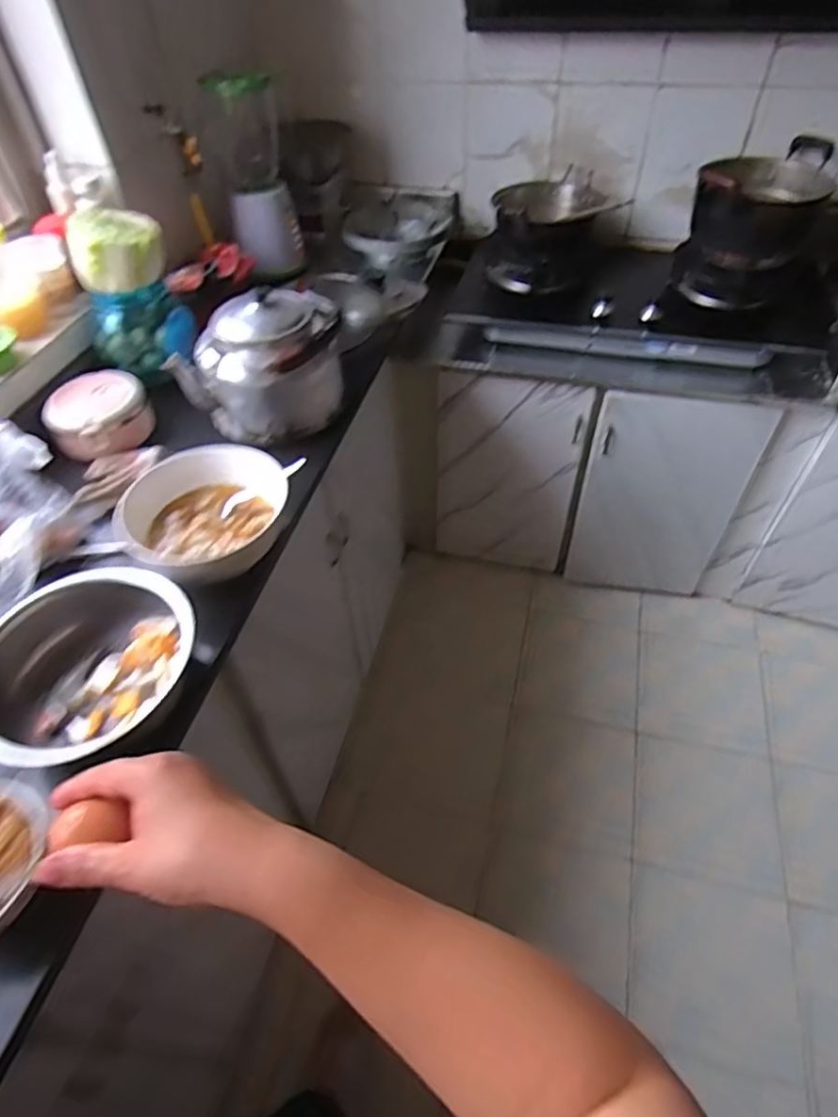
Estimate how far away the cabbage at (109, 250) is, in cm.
96.8
